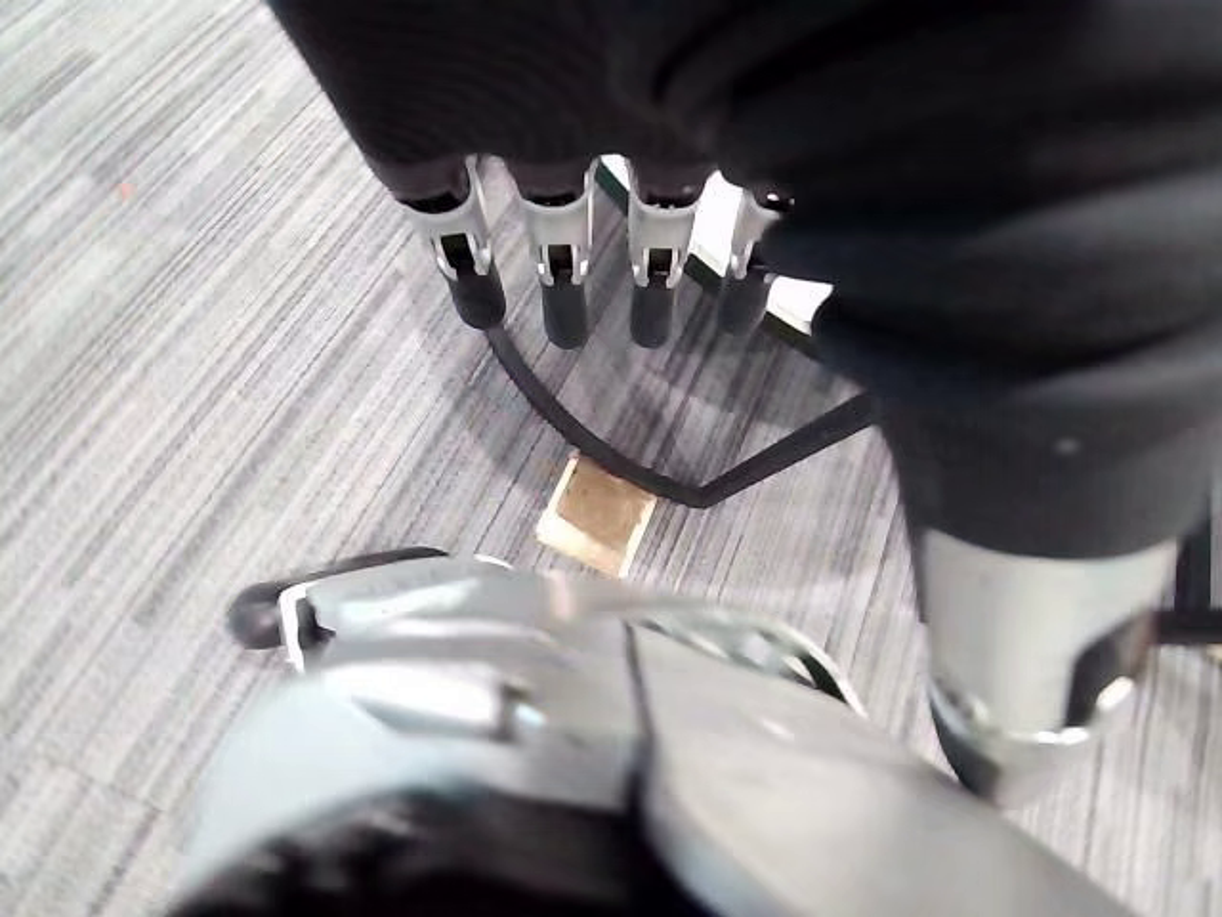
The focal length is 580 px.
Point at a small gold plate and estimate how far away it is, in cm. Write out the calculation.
Pixel: (596, 516)
Opposite edges: (552, 495), (640, 537)
Size in pixels = √((640 − 552)² + (537 − 495)²) = 98 px
True size ≈ 10.5 cm
Distance = focal length × true size / size in pixels = 580 × 10.5 / 98 = 62.1 cm
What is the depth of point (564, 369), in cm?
64.9
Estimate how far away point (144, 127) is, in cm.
58.7
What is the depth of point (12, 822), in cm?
42.9
